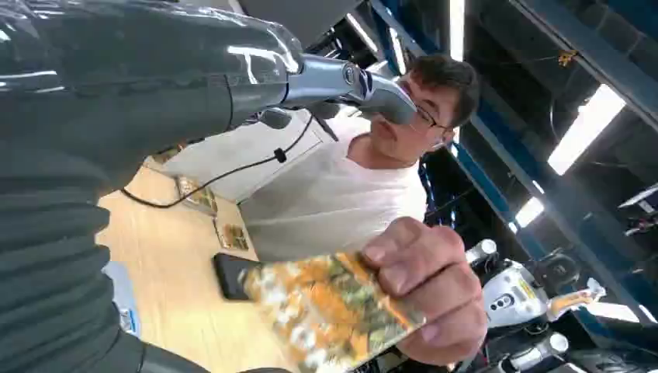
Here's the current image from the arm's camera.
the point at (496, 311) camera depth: 174 centimetres
